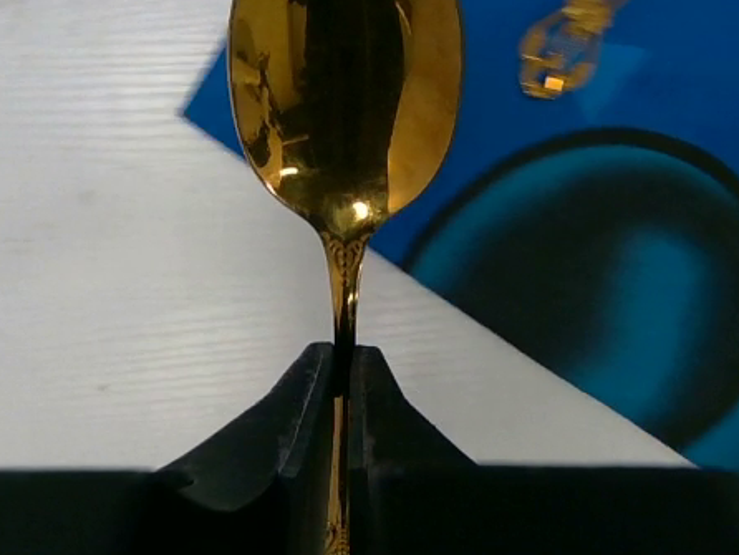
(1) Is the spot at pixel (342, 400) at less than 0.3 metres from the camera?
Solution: yes
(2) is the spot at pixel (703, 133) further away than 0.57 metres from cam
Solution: no
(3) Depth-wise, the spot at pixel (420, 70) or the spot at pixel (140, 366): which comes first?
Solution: the spot at pixel (420, 70)
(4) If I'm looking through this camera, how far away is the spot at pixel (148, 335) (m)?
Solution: 0.251 metres
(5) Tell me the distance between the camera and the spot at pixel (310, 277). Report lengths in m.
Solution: 0.249 metres
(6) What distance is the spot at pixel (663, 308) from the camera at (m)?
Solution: 0.258 metres
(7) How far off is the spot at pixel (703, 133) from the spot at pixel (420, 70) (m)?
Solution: 0.177 metres
